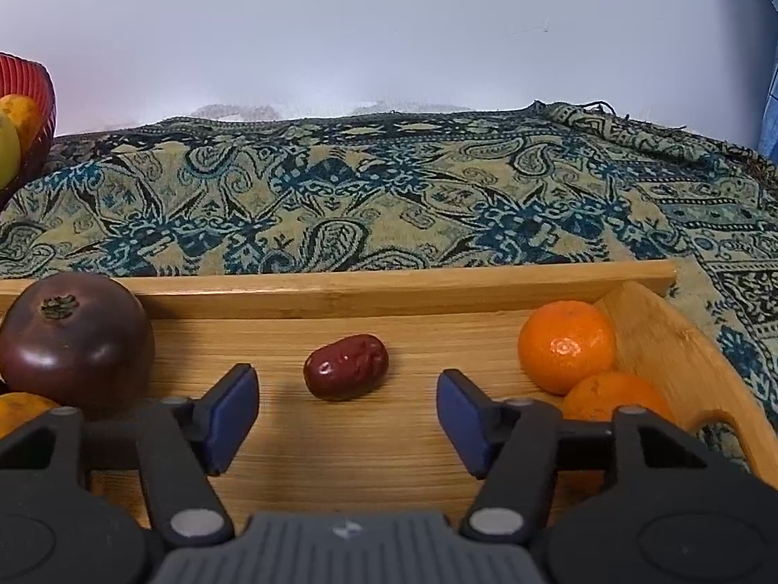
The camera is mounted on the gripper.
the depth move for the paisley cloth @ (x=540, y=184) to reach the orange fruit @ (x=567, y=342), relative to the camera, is closer
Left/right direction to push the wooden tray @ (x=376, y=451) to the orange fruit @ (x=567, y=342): right.
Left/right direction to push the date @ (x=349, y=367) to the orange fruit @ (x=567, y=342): right.
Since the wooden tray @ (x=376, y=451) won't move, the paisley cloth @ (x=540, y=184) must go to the left in the image to meet it.
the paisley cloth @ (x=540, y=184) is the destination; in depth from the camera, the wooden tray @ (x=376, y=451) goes farther
